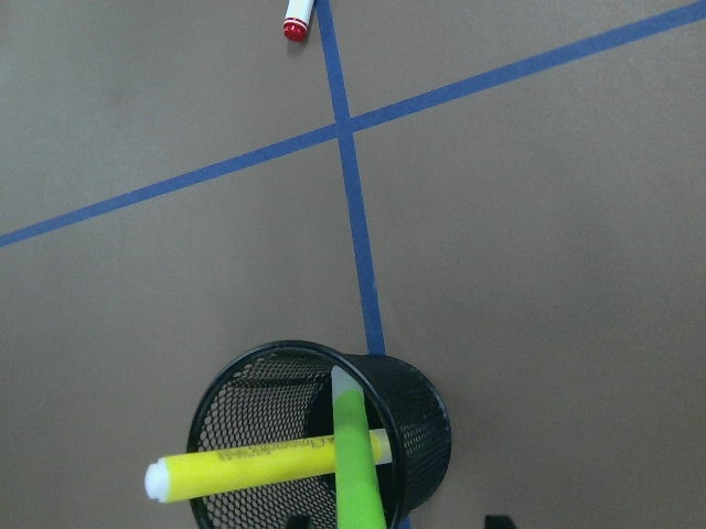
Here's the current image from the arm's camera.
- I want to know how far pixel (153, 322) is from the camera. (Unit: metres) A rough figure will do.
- 0.34 metres.
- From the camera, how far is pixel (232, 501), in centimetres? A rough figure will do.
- 21 centimetres.
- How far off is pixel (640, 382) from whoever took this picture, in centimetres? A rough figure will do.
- 23 centimetres.
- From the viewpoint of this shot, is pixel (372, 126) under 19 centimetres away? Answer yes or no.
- No.
